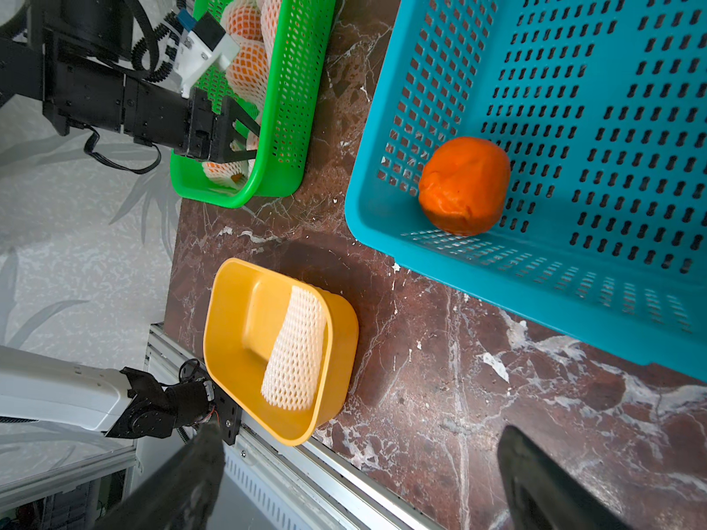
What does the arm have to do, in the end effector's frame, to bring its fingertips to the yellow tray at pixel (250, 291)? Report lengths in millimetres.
left: 170, down: 153, forward: 338
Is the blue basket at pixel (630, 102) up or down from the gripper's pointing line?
up
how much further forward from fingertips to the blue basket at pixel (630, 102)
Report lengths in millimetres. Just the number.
185
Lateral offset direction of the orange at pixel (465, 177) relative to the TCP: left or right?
right
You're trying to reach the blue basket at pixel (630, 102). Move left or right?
right
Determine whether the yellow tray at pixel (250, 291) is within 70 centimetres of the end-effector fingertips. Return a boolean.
True
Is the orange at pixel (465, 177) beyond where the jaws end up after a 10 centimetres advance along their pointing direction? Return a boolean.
True
